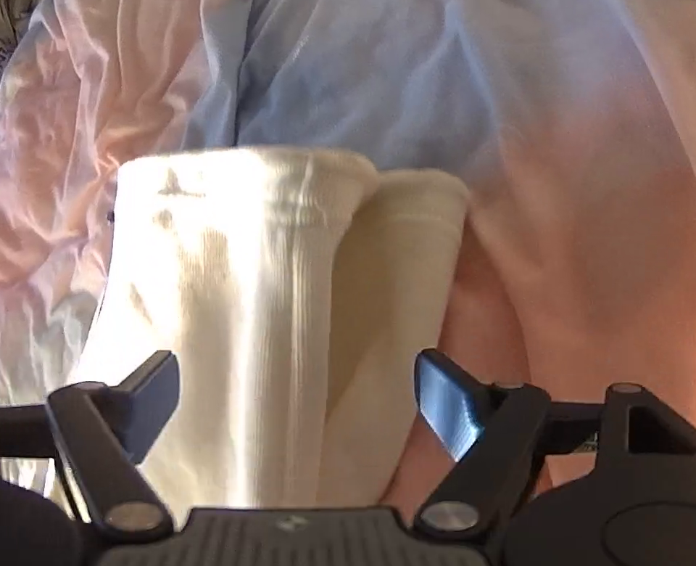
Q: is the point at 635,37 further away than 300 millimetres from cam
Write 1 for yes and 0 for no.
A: 0
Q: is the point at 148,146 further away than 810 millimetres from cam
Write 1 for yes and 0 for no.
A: 0
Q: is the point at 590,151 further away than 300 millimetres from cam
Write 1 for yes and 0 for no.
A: 0
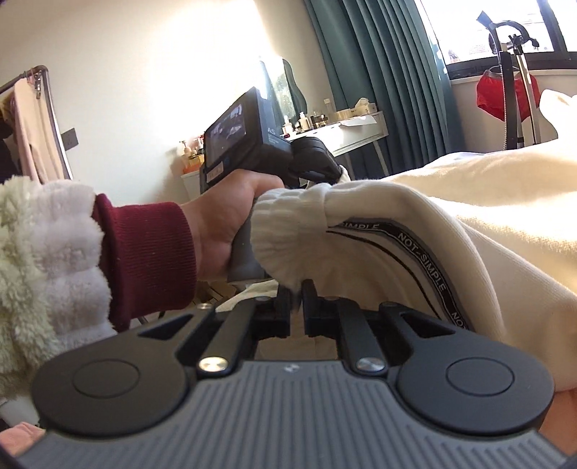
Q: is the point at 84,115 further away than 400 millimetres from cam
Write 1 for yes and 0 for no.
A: 1
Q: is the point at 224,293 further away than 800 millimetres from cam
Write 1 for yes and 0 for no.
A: 1
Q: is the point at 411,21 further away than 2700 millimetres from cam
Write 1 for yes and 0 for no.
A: 0
